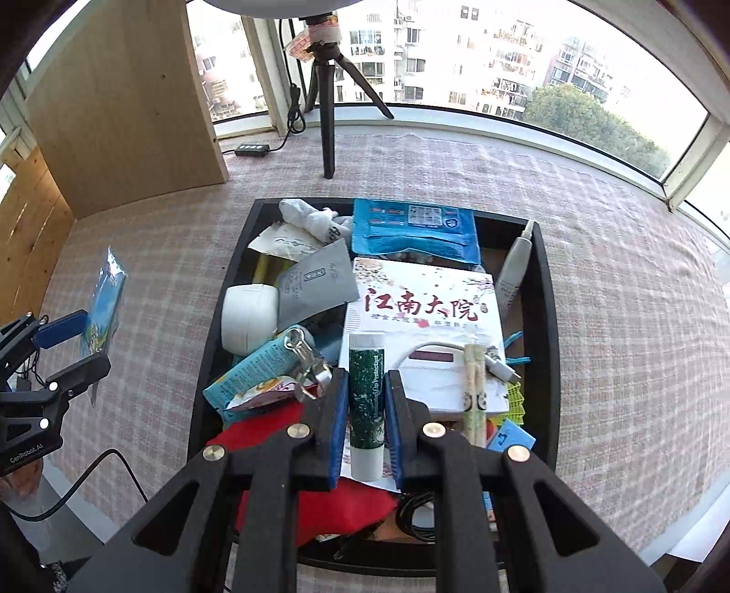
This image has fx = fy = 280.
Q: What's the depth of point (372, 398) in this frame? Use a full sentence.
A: Looking through the camera, point (372, 398) is about 11.5 centimeters away.
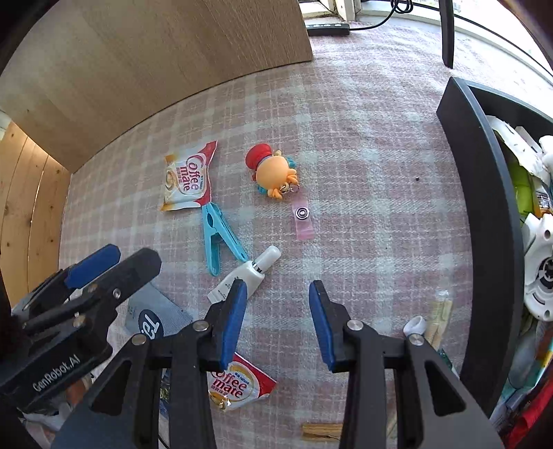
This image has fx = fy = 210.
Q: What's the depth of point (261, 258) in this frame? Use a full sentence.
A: Looking through the camera, point (261, 258) is about 16.7 centimeters away.
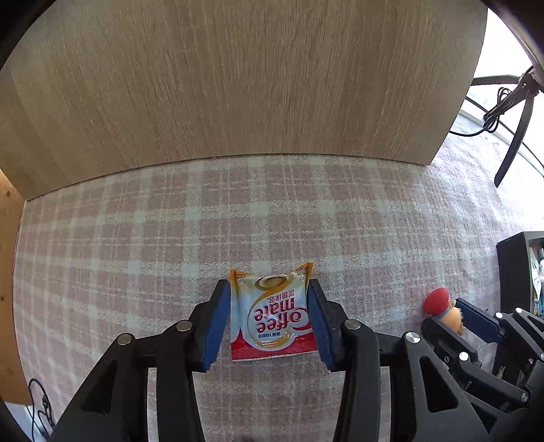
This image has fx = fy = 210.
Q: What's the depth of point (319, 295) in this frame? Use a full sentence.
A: Looking through the camera, point (319, 295) is about 9.5 centimeters away.
